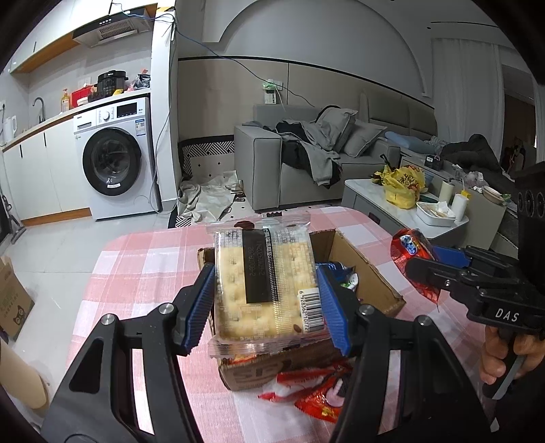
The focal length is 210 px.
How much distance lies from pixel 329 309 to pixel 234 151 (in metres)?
2.53

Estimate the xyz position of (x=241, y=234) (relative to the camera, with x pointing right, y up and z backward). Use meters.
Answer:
(-0.020, -0.017, -0.162)

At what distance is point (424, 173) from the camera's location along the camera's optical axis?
1.31m

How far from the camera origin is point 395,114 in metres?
2.77

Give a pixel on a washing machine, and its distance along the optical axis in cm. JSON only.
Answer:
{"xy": [115, 157], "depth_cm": 153.6}

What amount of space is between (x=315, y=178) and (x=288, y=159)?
0.902ft

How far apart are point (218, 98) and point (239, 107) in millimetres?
277

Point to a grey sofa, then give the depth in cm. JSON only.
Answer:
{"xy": [297, 186], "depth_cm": 182.2}

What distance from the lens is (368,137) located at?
2.06 m

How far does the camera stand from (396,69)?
8.353 feet

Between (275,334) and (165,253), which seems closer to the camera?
(275,334)

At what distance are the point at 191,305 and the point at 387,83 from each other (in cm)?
395.8

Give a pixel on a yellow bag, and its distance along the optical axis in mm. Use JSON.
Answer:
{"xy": [402, 187], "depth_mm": 1013}

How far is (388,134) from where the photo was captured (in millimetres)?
2538

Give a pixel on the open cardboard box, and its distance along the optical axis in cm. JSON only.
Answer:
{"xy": [371, 272], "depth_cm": 29.2}

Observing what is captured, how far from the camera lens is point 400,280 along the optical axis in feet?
1.38

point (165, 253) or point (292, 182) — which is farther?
point (292, 182)

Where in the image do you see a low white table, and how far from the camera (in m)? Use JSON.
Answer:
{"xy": [374, 190], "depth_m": 1.251}

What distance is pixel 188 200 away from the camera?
6.559 ft

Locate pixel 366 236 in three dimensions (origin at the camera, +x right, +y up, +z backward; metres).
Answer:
(0.304, -0.070, -0.590)

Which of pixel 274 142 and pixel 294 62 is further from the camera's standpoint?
pixel 294 62

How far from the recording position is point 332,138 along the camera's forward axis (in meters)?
1.98
